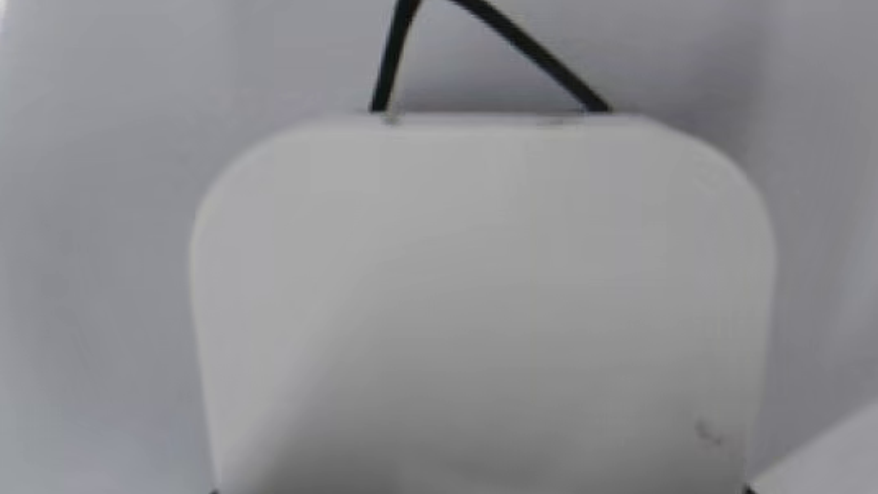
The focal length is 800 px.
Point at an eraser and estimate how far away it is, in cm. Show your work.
Location: (484, 396)
Opposite edges: (210, 442), (747, 442)
Size in the image = 747 - 210 = 537 px
Real size ≈ 6.2 cm
Depth = focal length * real size / size in the image = 800 * 6.2 / 537 = 9.2 cm
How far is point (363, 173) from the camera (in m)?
0.08
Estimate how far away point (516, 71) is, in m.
0.12
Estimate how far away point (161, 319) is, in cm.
13.5
